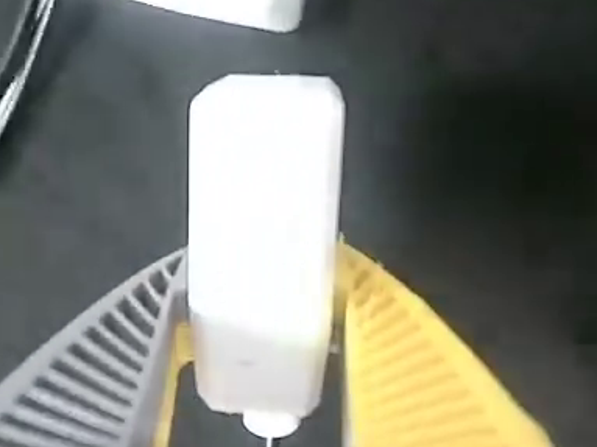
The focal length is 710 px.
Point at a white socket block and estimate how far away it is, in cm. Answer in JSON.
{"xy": [265, 142], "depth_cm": 10.5}
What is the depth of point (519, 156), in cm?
14.5
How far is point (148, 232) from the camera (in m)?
0.177
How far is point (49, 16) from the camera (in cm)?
18.8
